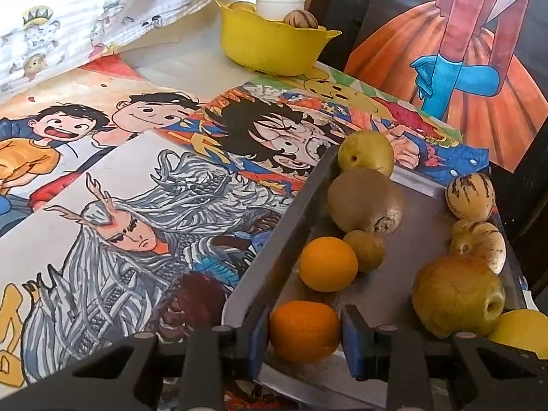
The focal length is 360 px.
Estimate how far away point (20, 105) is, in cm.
24.4
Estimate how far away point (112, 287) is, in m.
0.16
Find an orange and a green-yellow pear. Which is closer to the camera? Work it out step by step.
Orange: pixel (303, 331), depth ≈ 13.3 cm
Green-yellow pear: pixel (458, 294), depth ≈ 17.8 cm
Compare the depths: 13.3 < 17.8
Answer: orange
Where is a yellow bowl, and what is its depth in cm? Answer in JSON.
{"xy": [271, 41], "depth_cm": 47.9}
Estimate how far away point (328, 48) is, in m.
0.86
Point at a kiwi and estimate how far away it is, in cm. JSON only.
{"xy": [364, 202], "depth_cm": 24.4}
